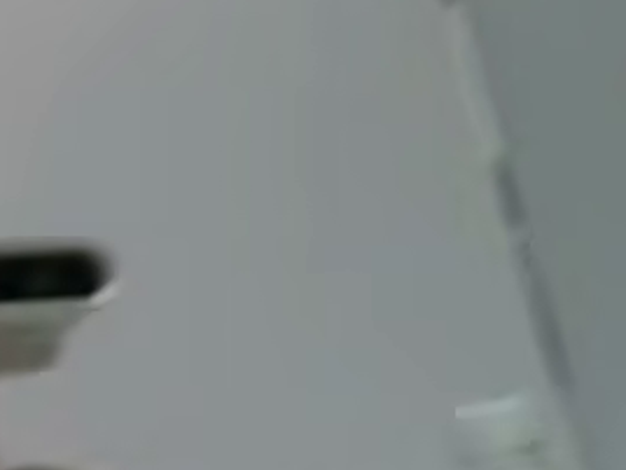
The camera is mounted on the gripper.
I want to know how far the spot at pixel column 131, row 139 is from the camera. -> 91 cm
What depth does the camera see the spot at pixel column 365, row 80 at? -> 95 cm
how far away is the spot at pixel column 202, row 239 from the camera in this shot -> 91 cm
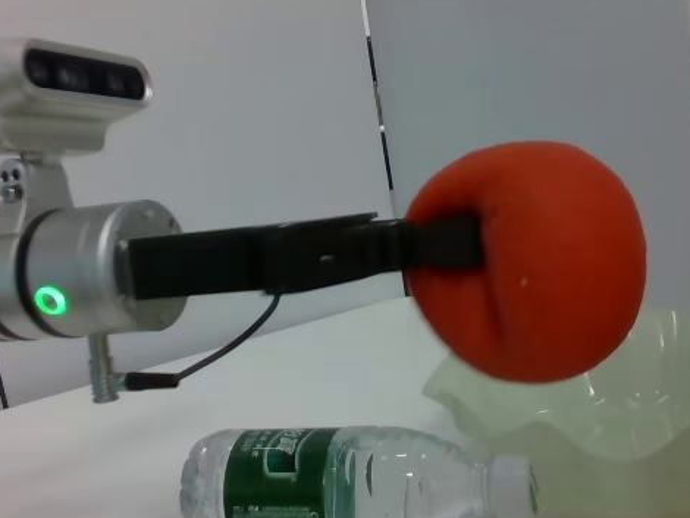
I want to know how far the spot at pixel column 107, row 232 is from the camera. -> 35 cm
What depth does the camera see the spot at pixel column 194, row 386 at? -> 76 cm
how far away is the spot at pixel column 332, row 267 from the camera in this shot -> 33 cm
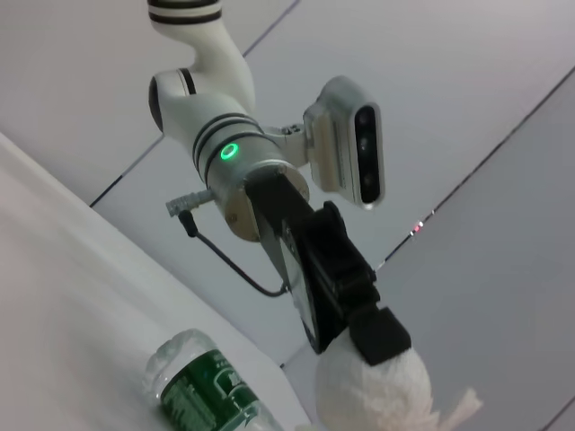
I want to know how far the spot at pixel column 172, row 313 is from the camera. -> 67 cm
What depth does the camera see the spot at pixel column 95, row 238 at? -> 66 cm
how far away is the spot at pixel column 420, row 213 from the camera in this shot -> 93 cm
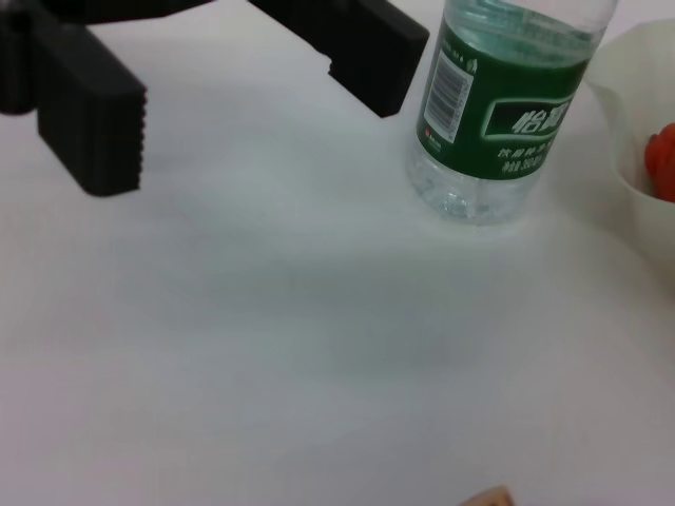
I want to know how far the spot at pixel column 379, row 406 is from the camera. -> 23 cm
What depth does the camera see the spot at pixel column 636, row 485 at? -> 22 cm
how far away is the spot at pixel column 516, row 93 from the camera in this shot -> 24 cm
